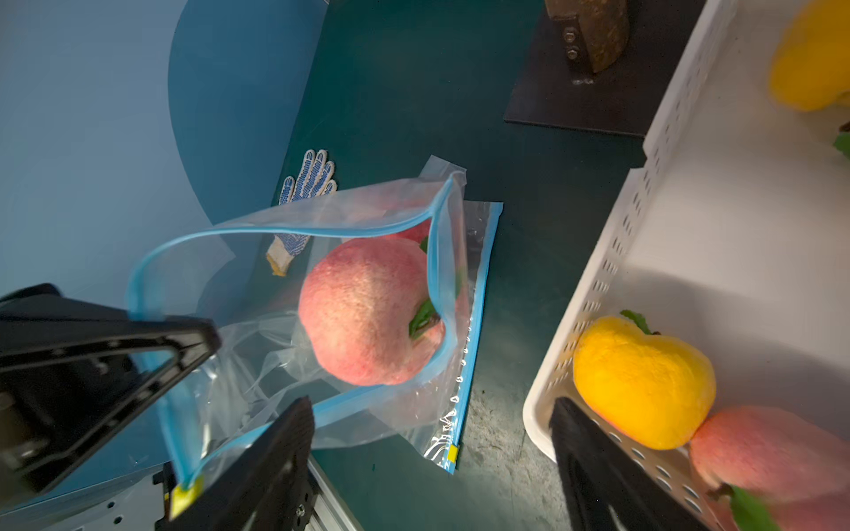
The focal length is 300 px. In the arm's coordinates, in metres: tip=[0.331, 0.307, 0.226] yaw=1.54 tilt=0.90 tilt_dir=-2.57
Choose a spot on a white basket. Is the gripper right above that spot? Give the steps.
White basket: pixel (695, 260)
Going straight down, the gripper lands at: (539, 374)
Gap right in the image ~ 0.097 m
Gap up in the image ~ 0.073 m
Image right, in the arm's axes = (cos(yaw), sin(yaw)) = (cos(1.54), sin(1.54)) = (0.031, 1.000)
Image up, in the arm's axes = (-sin(yaw), cos(yaw)) = (-1.000, 0.031)
Move = gap right * image right + gap up * image up = 0.097 * (0.031, 1.000) + 0.073 * (-1.000, 0.031) = (-0.070, 0.099) m
Target = tip + move = (0.331, 0.307) + (-0.070, 0.099) = (0.261, 0.406) m
Length of the move = sqrt((-0.070)**2 + 0.099**2) = 0.121 m
Lined up (within 0.02 m)? 0.121 >= 0.02, so no
